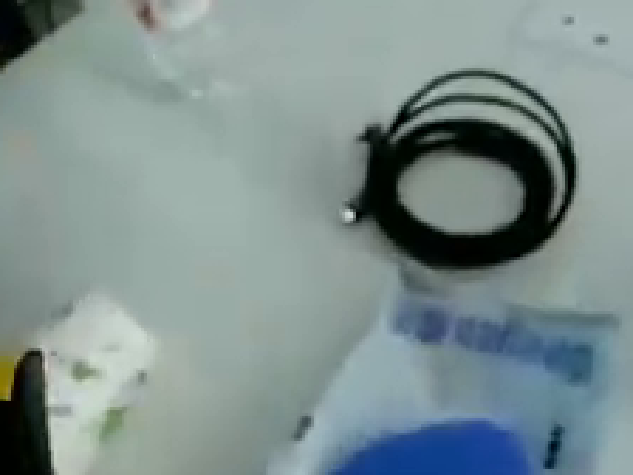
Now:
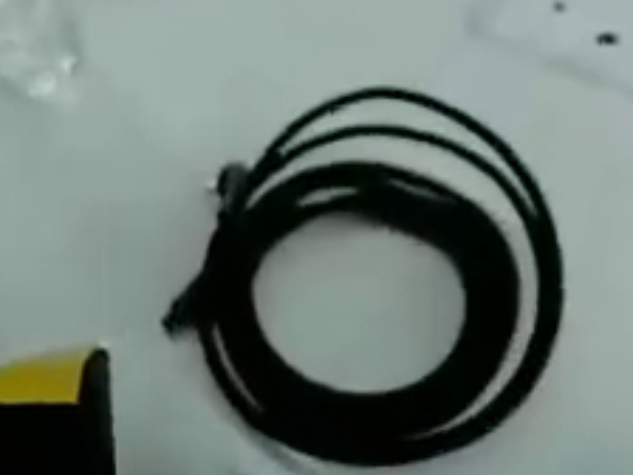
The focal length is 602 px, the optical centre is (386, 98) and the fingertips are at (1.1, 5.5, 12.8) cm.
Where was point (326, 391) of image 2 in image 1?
[450, 235]
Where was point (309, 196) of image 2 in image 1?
[424, 138]
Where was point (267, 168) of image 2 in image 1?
[399, 122]
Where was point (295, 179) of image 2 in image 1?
[417, 128]
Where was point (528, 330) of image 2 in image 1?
[561, 203]
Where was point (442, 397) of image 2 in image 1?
[515, 234]
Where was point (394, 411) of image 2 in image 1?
[488, 245]
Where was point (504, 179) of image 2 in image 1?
[544, 121]
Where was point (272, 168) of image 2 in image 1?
[402, 122]
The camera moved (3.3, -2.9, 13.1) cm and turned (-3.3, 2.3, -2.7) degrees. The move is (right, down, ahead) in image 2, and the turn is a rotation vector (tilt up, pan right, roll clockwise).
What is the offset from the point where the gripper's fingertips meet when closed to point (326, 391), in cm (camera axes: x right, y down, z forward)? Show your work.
Match in image 1: (450, 235)
Lens distortion: too large to triangulate
Depth by eye ≈ 14.7 cm
Right of the camera ≈ -1.6 cm
Down from the camera ≈ 7.9 cm
Offset = (right, down, depth) − fingertips = (-1.6, 7.9, 14.7) − (1.1, 5.5, 12.8) = (-2.7, 2.4, 1.9) cm
Between the fingers? no
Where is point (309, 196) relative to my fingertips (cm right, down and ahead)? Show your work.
Match in image 1: (424, 138)
Lens distortion: small
Without the rotation = (424, 138) rotated by (3.3, -2.3, 2.7) degrees = (399, 104)
Parallax in y = 104 − 196 = -92 px
Pixels from centre = 104 − 98 = 6 px
Depth = (focal length × move down − pixels from centre × move ahead) ÷ parallax = (602 × (-2.9) − 6 × 13.1) ÷ (-92) = (-1745.8 − 78.6) ÷ (-92) = -1824.4 ÷ (-92) = 19.8 cm
Right of the camera = (x − centre x) × depth ÷ focal length = (309 − 386) × 19.8 ÷ 602 = -2.5 cm
Down from the camera = (y − centre y) × depth ÷ focal length = (196 − 98) × 19.8 ÷ 602 = 3.2 cm
Offset = (right, down, depth) − fingertips = (-2.5, 3.2, 19.8) − (1.1, 5.5, 12.8) = (-3.6, -2.3, 7.0) cm
Between the fingers? no
